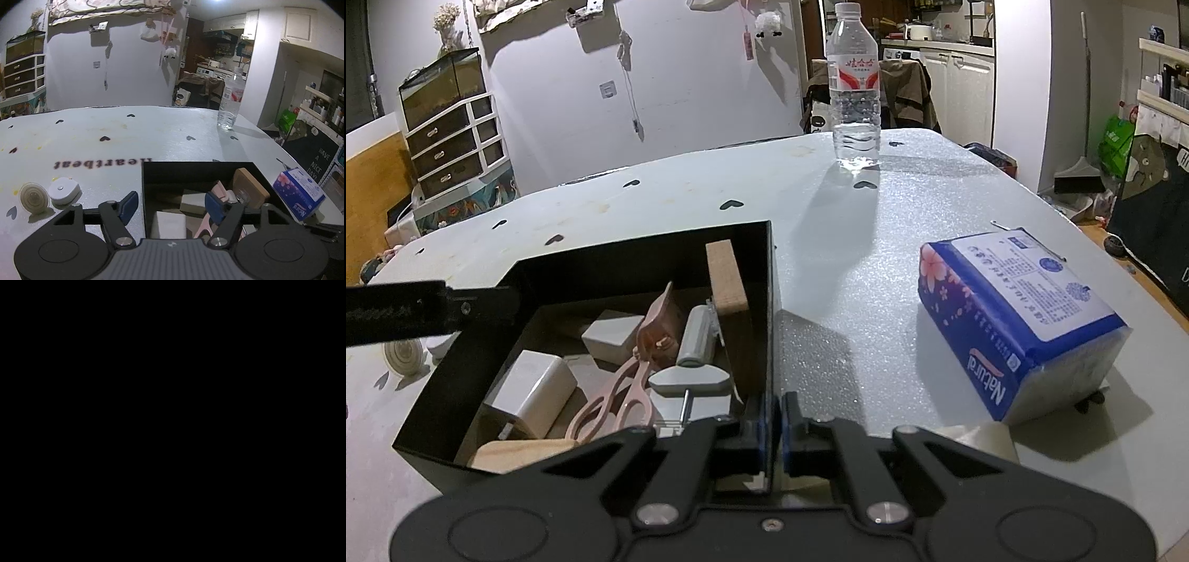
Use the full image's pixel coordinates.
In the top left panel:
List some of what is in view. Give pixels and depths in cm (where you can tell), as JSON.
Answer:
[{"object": "white tape measure", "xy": [64, 191], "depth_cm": 21.4}, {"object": "white table cover", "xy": [107, 138], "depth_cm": 38.8}, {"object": "cream round disc", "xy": [33, 198]}]

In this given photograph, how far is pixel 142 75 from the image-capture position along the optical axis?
1149mm

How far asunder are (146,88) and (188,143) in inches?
38.97

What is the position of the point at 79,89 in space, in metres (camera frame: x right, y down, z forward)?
(-0.741, -0.540, 1.059)

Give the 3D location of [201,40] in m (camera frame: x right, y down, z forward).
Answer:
(0.648, -2.486, 2.727)

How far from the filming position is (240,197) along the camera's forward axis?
0.241 meters

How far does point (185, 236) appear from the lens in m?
0.177

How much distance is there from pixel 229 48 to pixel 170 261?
3.455m

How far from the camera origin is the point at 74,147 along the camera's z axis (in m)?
0.334

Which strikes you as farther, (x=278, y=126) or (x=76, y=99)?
(x=278, y=126)

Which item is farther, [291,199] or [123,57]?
[123,57]

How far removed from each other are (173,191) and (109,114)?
396 millimetres

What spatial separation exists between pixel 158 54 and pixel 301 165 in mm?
1637

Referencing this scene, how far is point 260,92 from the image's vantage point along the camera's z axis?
1563mm

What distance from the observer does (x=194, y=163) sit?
241 mm

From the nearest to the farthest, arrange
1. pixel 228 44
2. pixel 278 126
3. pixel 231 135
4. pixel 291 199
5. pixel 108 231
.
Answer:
pixel 108 231, pixel 291 199, pixel 231 135, pixel 278 126, pixel 228 44

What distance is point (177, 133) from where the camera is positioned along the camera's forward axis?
0.456 metres

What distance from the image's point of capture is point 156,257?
5.1cm
